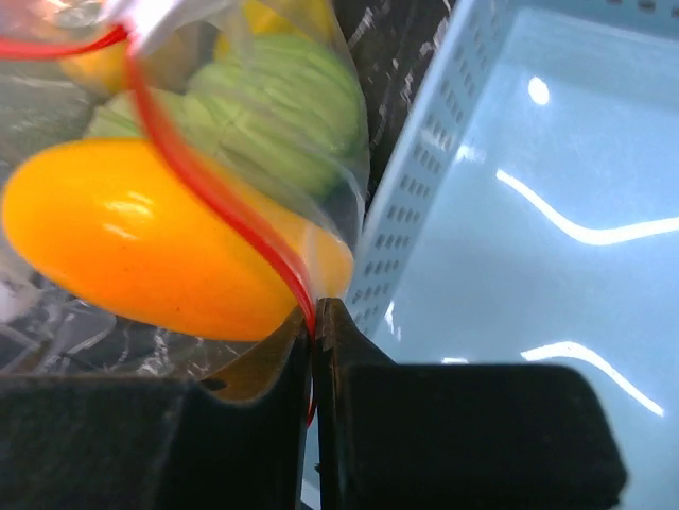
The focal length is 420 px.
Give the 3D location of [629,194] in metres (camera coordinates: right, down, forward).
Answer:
(0.154, -0.034, 0.219)

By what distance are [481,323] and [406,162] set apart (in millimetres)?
118

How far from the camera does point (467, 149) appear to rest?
0.249 metres

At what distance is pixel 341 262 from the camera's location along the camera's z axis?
0.155m

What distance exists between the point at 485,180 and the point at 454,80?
0.073m

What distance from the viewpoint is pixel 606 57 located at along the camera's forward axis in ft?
0.721

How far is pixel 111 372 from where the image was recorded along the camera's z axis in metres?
0.365

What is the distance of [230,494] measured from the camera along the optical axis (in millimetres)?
52

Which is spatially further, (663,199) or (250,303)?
(663,199)

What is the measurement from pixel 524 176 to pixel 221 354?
0.806ft

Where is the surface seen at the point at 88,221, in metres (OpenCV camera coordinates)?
(-0.077, -0.011, 0.126)

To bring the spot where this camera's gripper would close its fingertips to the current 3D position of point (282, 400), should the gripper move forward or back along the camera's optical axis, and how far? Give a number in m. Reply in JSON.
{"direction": "back", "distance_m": 0.068}

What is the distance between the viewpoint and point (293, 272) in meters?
0.129

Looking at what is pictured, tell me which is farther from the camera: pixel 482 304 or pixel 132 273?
pixel 482 304

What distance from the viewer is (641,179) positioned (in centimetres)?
21.7

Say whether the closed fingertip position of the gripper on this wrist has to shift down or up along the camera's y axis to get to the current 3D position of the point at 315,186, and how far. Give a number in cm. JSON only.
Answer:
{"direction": "up", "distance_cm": 4.9}

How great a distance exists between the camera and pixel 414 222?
24.2 cm

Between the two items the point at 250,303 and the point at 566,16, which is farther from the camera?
the point at 566,16

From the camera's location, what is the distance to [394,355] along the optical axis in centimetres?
27.1

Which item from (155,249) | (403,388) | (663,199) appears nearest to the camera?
(403,388)

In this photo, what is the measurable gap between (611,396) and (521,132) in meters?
0.235

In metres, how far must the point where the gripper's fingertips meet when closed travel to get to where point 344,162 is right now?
0.082

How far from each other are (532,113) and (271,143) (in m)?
0.155

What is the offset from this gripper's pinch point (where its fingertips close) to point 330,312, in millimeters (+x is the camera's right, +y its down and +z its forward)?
(5, -1, -28)

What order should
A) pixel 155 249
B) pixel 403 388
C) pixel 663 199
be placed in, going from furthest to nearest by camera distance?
pixel 663 199
pixel 155 249
pixel 403 388

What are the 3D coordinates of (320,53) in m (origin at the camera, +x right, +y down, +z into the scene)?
(-0.009, -0.097, 0.196)

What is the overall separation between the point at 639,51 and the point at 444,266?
15.1 centimetres
